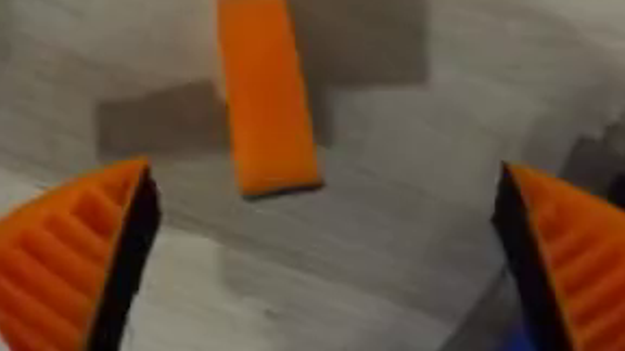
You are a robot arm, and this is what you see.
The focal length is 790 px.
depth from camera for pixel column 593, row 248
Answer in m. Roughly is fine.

0.14 m

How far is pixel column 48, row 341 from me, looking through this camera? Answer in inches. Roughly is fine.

6 in

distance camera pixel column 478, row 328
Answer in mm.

245 mm

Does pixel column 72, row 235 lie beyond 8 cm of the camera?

yes

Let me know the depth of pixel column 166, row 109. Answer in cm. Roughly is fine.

23 cm

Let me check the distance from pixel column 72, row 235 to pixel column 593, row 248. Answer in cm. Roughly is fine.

11 cm

